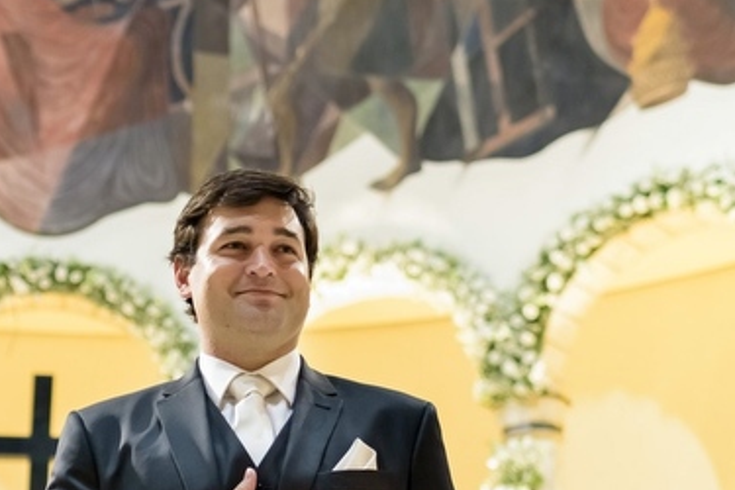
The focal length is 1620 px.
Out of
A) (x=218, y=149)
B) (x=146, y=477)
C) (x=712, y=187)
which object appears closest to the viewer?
(x=146, y=477)

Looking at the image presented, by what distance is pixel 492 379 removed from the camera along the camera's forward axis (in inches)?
531

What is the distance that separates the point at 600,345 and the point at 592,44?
9.81 ft

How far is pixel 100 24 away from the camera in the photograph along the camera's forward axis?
50.6 feet

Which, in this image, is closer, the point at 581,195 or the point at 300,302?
the point at 300,302

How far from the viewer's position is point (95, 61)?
50.4 ft

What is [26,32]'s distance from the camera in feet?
50.2

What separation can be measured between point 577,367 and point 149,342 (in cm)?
419

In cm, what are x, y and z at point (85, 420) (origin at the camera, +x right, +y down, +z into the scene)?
(-49, 30, 276)

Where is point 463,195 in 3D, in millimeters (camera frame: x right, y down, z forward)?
(851, -446, 14565)

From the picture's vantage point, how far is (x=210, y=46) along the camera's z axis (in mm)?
15431

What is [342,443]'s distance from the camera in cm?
262

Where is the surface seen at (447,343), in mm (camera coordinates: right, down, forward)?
(784, 974, 16055)

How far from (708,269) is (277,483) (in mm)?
13150

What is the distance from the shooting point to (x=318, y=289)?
14580 millimetres

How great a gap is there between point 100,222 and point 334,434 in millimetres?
12389

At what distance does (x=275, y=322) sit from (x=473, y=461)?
1331 centimetres

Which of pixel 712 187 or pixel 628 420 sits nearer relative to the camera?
pixel 712 187

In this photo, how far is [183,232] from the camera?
282cm

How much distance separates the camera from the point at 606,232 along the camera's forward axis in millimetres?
13602

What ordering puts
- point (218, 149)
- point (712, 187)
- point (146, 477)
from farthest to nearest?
1. point (218, 149)
2. point (712, 187)
3. point (146, 477)

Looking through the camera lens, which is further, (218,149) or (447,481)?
(218,149)

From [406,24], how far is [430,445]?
12.8 meters
